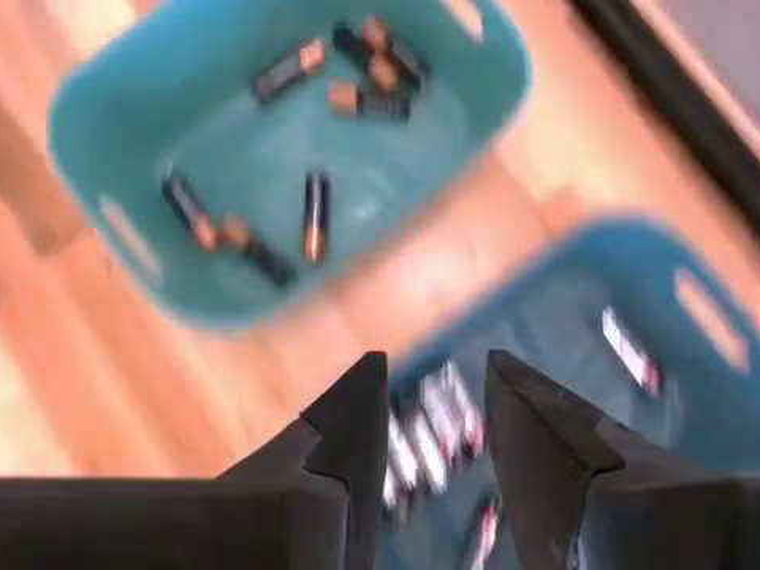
Operator: Dragging the darker teal bin near (732, 418) to the left in the image: toward the centre or away from the centre?
Robot: toward the centre
Operator: In the picture, is moving to the darker teal bin near (732, 418) from the centre a move away from or towards the left edge?
Robot: away from
